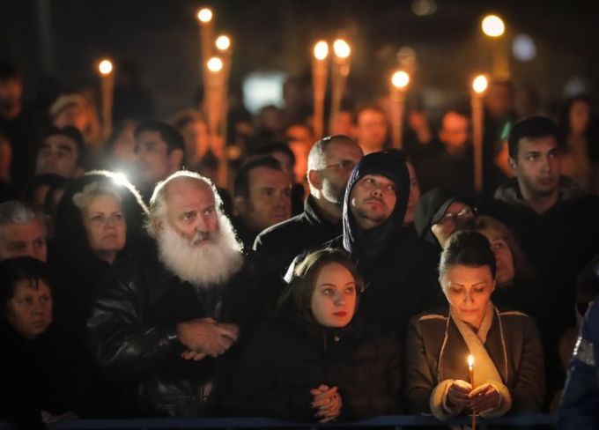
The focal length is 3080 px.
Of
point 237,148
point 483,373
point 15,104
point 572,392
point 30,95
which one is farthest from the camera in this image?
point 30,95

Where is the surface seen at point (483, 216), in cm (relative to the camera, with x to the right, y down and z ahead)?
(97, 1, 1628)

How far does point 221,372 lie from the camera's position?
14.6 m

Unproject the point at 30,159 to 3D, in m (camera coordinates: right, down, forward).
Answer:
(-2.05, -0.42, 23.53)

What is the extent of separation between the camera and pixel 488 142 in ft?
86.6

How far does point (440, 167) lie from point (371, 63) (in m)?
29.4

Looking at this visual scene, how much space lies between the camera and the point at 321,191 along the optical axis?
17.3 metres

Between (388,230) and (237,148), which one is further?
(237,148)

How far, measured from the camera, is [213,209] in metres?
15.2

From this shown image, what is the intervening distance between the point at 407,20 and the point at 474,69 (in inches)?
70.4

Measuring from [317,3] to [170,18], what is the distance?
3345mm

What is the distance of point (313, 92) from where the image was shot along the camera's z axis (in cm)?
2997

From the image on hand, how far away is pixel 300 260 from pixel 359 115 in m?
10.2

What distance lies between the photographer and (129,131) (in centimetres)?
2308

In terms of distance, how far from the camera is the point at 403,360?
1447 cm

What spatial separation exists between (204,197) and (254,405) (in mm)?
1569

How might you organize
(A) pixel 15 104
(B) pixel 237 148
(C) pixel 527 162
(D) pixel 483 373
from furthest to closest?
(B) pixel 237 148, (A) pixel 15 104, (C) pixel 527 162, (D) pixel 483 373

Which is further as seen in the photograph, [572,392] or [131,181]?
[131,181]

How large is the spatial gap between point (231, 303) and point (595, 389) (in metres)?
3.92

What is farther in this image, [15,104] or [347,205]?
[15,104]

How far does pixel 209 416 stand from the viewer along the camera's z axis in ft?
47.7

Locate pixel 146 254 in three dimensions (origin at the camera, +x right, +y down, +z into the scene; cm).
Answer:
(-74, 19, 1495)

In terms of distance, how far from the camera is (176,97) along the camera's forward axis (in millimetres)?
52656
